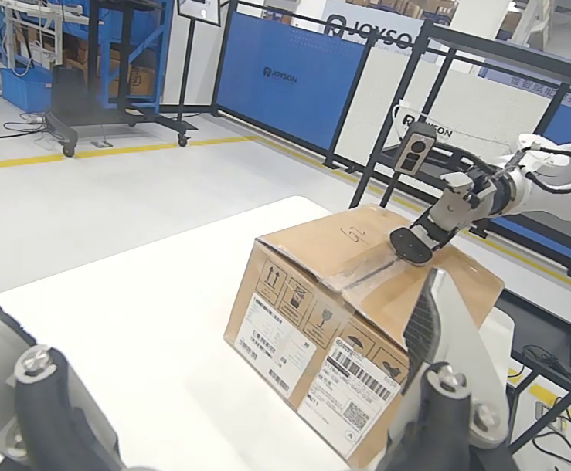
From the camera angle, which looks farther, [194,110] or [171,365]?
[194,110]

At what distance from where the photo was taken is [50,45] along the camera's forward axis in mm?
2630

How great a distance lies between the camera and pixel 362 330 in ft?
1.182

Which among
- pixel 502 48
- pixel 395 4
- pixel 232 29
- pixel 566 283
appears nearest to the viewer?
pixel 502 48

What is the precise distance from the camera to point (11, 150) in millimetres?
2080

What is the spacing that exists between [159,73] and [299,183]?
1678mm

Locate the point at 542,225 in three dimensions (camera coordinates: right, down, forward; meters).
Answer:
(0.632, -0.023, 0.953)

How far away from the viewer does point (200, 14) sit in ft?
9.922

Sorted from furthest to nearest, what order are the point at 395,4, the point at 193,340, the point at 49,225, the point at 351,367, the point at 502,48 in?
the point at 395,4 > the point at 49,225 > the point at 502,48 > the point at 193,340 > the point at 351,367

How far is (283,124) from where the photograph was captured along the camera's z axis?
3779mm

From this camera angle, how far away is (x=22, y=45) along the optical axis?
8.527 ft

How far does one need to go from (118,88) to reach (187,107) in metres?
1.038

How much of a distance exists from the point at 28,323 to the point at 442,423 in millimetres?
488

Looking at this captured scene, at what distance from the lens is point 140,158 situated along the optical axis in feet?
8.325

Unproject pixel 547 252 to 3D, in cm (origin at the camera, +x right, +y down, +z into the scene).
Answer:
(203.2, 13.0, 299.7)

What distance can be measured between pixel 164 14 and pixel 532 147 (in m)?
3.406

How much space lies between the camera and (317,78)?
3467 millimetres

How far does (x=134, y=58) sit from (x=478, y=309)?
3465 mm

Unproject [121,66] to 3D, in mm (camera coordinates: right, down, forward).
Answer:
(-1224, -1276, 2709)

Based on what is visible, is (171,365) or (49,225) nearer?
(171,365)

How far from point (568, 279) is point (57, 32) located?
4038mm

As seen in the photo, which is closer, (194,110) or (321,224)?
(321,224)

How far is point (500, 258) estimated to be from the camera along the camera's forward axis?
9.236 feet
